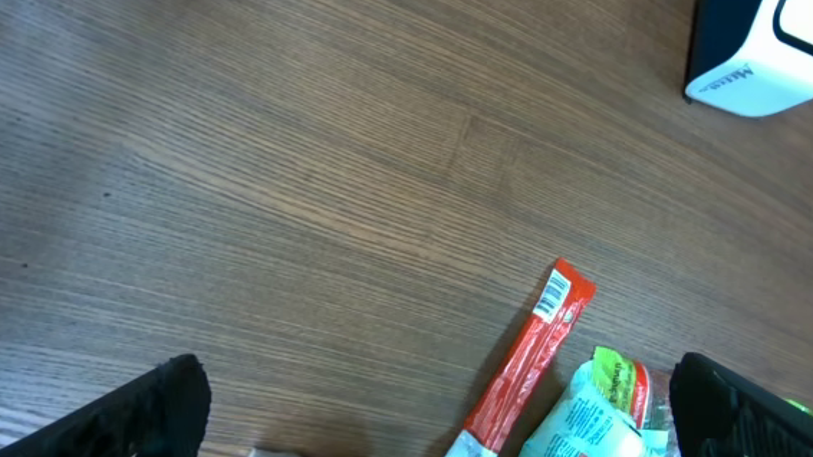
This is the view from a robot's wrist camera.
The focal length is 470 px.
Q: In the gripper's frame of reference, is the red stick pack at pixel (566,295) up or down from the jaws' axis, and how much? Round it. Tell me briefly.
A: Go 11cm down.
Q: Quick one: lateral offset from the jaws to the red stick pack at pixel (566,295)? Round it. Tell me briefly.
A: Probably 8cm to the right.
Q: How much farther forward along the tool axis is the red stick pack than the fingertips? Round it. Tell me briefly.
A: Roughly 18cm.
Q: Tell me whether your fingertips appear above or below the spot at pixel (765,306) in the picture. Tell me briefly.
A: The fingertips appear below the spot at pixel (765,306) in the picture.
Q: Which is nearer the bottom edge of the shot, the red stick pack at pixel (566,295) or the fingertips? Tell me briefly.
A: The fingertips are nearer the bottom of the shot than the red stick pack at pixel (566,295).
